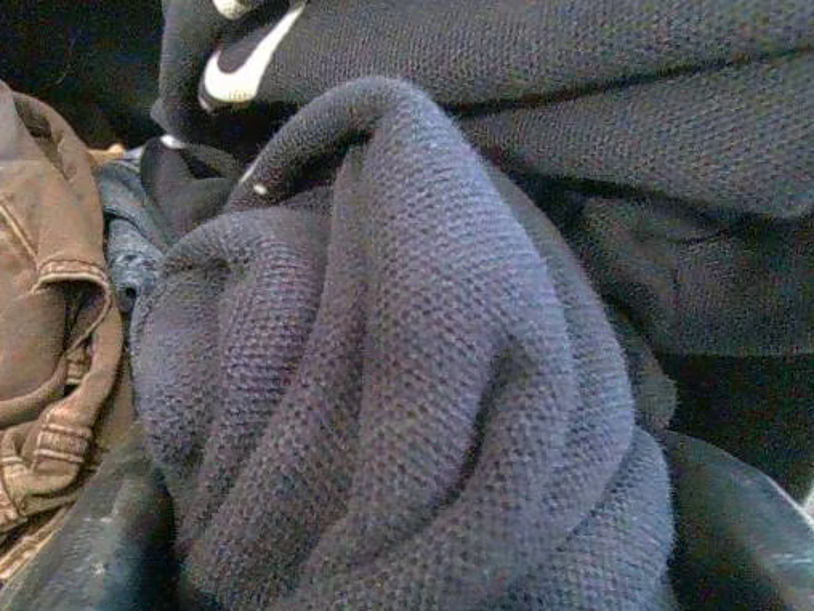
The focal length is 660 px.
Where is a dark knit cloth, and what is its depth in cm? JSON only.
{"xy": [415, 477], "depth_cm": 5.6}
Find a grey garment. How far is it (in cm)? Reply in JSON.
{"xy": [138, 233], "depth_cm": 24.8}
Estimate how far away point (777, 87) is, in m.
0.06
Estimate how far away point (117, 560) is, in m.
0.06
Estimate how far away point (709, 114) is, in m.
0.07
